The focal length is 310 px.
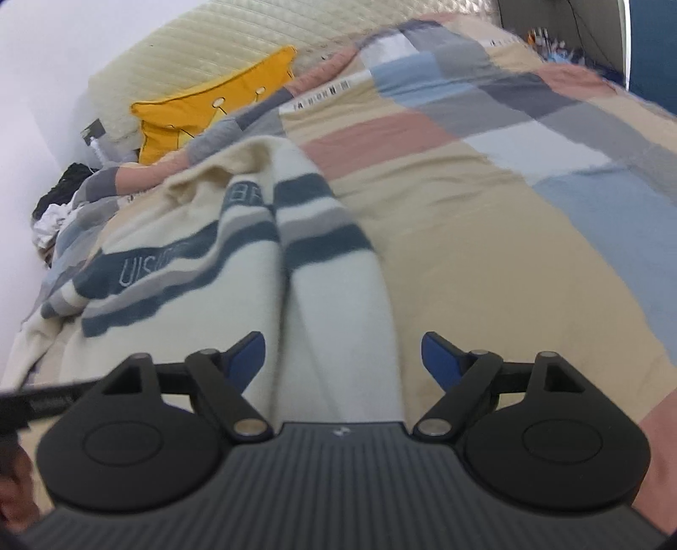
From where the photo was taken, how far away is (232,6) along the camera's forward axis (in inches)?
32.55

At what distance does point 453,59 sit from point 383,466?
0.830 meters

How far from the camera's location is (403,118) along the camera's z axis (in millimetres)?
529

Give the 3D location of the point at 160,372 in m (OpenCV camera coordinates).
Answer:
(-0.053, 0.032, 0.075)

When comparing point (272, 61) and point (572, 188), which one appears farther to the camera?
point (272, 61)

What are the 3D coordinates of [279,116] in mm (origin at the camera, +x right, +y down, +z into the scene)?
(-165, -360, 702)

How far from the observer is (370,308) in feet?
0.698

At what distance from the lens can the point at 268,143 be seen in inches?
19.36

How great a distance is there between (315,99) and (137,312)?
0.616m

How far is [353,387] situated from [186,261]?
0.952ft

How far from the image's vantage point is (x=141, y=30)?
2.747 feet

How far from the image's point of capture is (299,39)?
3.111 feet

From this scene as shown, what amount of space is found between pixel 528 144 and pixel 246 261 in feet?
1.321

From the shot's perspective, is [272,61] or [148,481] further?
[272,61]

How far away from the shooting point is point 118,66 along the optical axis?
85.1cm

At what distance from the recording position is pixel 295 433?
54 mm

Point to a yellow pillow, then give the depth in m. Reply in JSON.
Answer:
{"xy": [211, 113], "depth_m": 0.894}

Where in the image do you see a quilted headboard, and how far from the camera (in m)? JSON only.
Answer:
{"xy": [254, 45], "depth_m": 0.937}

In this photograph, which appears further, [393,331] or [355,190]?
[355,190]
